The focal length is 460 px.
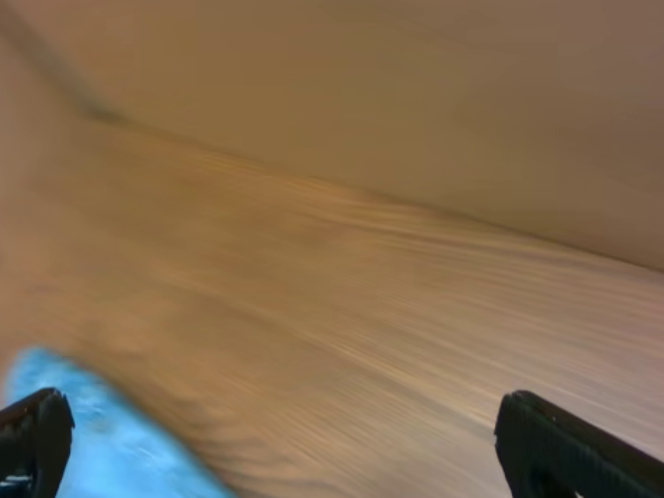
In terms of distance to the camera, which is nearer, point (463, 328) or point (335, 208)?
point (463, 328)

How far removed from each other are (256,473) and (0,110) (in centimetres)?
59.6

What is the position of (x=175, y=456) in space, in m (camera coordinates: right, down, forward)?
(-0.124, 0.164, 0.347)

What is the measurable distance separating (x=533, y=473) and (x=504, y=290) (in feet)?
1.034

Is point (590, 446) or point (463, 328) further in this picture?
point (463, 328)

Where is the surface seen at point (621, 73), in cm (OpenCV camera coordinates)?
(15.1, -9.3, 25.6)

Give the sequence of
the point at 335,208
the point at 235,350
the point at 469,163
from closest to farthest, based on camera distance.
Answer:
the point at 469,163 < the point at 235,350 < the point at 335,208

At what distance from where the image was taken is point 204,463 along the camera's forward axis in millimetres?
357

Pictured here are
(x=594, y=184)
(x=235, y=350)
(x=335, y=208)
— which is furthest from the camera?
(x=335, y=208)

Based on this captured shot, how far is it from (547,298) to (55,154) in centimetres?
68.6

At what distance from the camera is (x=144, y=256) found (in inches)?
19.59

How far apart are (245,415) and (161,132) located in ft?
1.320

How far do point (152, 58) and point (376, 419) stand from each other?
0.399 meters

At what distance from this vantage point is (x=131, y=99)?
1.820 feet

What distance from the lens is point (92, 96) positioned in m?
0.613

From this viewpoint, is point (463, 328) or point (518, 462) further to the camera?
point (463, 328)

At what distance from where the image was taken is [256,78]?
0.396 meters

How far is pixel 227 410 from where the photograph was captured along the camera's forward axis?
0.379 meters

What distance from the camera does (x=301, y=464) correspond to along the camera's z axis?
1.126 feet

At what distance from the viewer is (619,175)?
0.312 metres

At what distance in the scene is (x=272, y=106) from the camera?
0.419 m

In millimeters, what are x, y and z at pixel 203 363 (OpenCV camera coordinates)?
(-118, 105, 407)

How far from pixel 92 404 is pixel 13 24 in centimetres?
51.1
